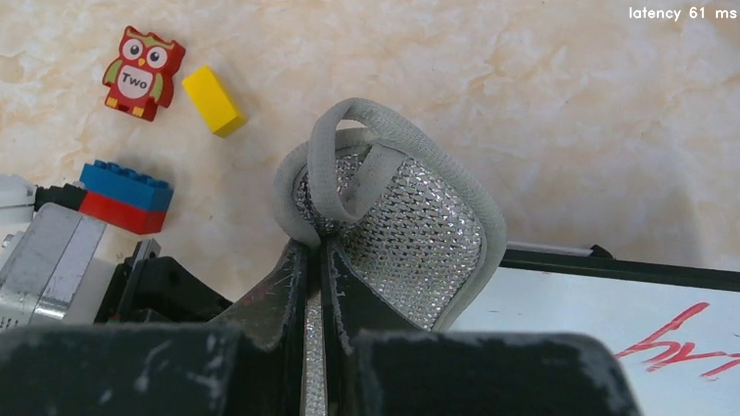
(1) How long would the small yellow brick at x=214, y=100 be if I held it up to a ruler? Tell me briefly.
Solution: About 2.2 inches.
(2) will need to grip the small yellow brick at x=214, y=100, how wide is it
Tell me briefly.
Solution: It measures about 1.1 inches.
